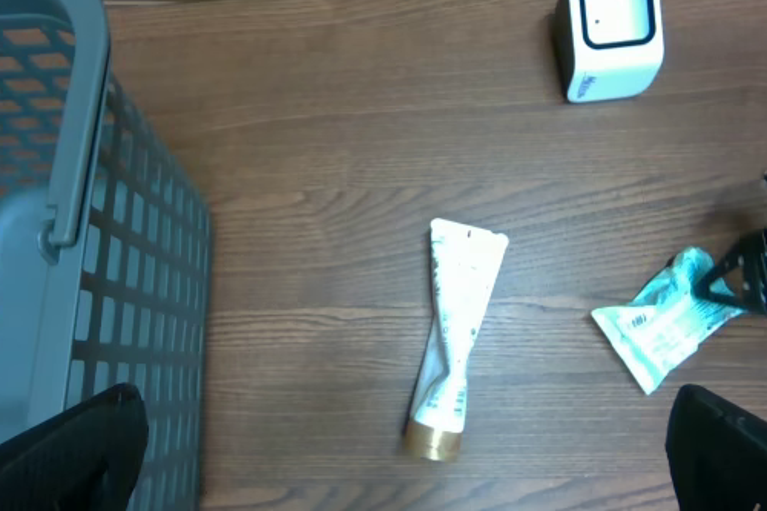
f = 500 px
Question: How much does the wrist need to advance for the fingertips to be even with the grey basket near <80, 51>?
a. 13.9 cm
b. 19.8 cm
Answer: b

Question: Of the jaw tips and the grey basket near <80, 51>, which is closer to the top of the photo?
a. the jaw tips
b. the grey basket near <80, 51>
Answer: b

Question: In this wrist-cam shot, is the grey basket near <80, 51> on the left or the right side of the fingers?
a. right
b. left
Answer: b

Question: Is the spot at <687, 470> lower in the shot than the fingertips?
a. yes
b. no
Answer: a

